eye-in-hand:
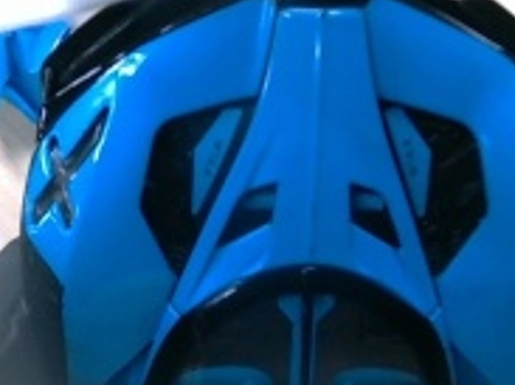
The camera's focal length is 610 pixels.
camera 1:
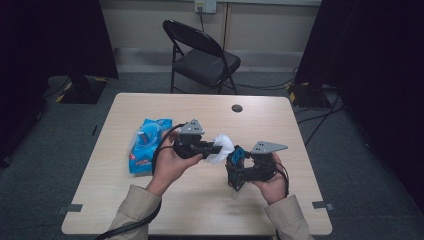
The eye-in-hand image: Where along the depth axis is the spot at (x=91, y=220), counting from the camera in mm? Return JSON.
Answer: {"estimate_mm": 63}
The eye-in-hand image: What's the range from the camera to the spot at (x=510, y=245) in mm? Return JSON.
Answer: {"estimate_mm": 66}
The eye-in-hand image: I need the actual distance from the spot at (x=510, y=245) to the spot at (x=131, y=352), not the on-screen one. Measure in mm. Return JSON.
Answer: {"estimate_mm": 43}
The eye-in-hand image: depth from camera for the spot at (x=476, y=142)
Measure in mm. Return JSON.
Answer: {"estimate_mm": 62}
